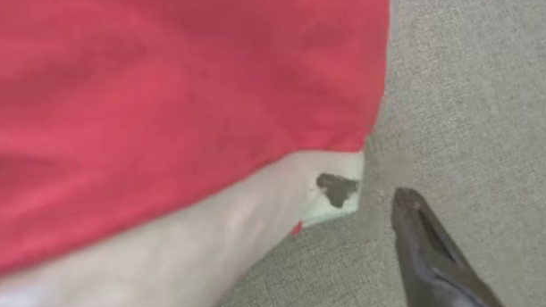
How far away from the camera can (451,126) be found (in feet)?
0.816

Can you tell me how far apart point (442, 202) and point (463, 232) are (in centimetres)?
2.0

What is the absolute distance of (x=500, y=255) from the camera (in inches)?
9.54

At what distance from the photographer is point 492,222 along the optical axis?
0.244 metres

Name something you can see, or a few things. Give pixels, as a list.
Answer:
- clothing (39, 78)

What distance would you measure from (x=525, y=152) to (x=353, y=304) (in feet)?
0.477

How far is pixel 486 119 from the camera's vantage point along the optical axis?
0.846ft

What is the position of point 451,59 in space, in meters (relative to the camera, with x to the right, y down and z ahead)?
(0.108, -0.057, 0.260)

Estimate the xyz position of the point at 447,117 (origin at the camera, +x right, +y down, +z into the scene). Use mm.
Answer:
(100, -21, 249)

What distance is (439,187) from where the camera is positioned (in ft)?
0.780

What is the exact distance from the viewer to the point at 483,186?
0.811ft

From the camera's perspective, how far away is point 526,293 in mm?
244

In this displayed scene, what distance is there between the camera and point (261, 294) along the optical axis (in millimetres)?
201
